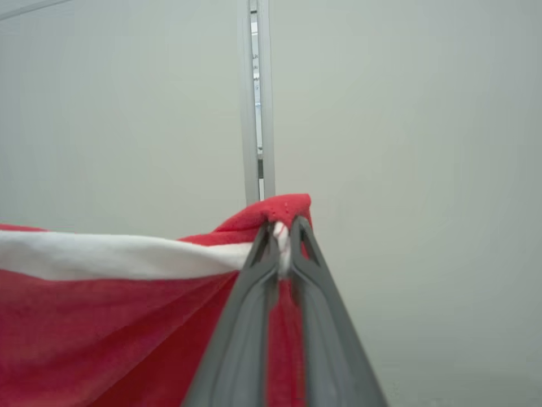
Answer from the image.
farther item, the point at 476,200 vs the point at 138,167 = point at 138,167
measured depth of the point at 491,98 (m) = 0.62
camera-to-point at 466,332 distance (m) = 0.68
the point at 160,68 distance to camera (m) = 0.76
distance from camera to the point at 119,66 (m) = 0.78
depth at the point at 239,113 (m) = 0.73
